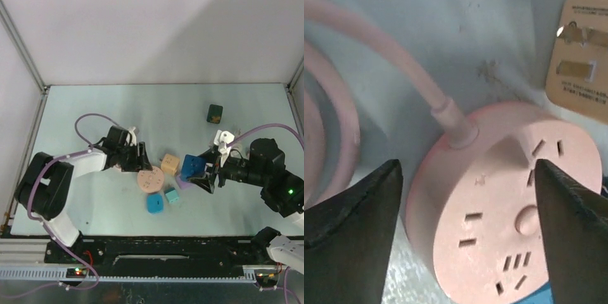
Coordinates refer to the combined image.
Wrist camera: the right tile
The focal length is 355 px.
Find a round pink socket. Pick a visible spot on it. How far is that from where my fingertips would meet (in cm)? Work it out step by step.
Where the fingertips would meet: pixel (467, 168), depth ≈ 14.9 cm
Round pink socket: pixel (508, 208), depth ≈ 15.6 cm
Forward = object depth − fingertip depth = 15.6 − 14.9 = 0.7 cm
Right of the fingertips ≈ 1.8 cm
Down from the fingertips ≈ 1.9 cm
Straight-line distance = √(forward² + right² + down²) = √(0.7² + 1.8² + 1.9²) = 2.7 cm
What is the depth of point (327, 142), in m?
0.13
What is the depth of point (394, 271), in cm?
17.3
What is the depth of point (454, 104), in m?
0.16
